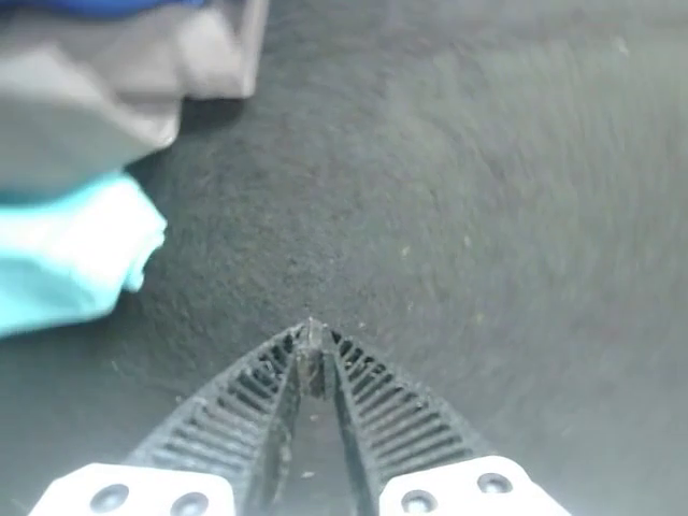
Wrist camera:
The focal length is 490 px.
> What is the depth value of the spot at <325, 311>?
15.5 centimeters.
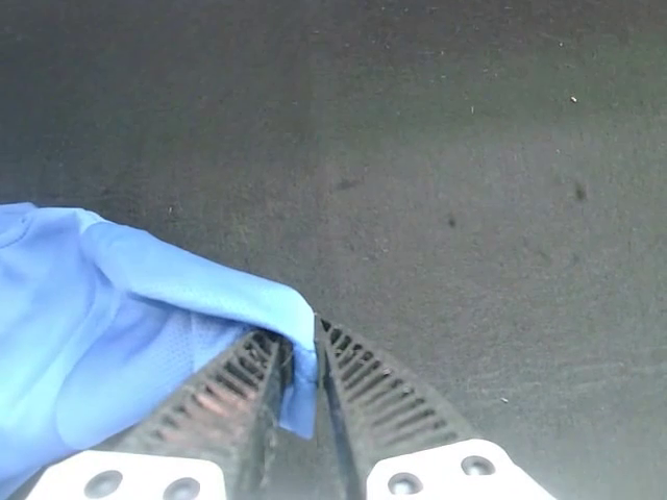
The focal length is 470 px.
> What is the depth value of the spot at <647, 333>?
25.3 centimeters.
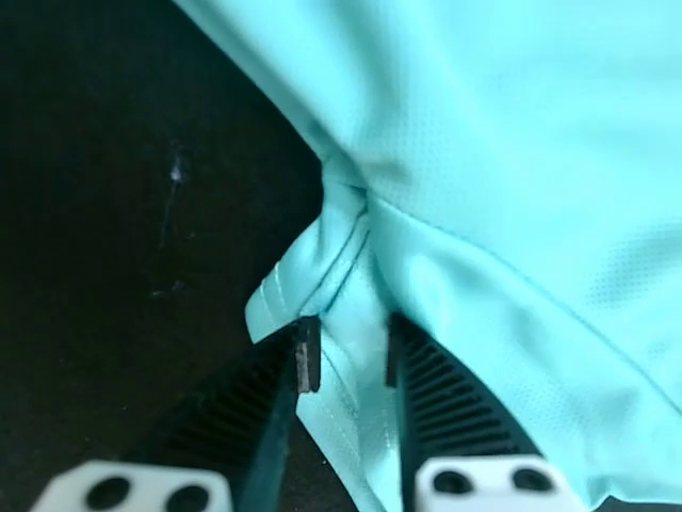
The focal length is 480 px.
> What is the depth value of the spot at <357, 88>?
11.4 centimeters.
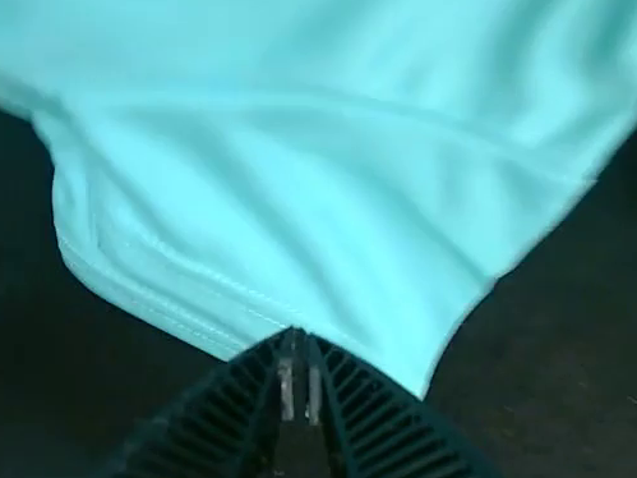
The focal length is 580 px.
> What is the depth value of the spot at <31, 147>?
18.5 centimeters.
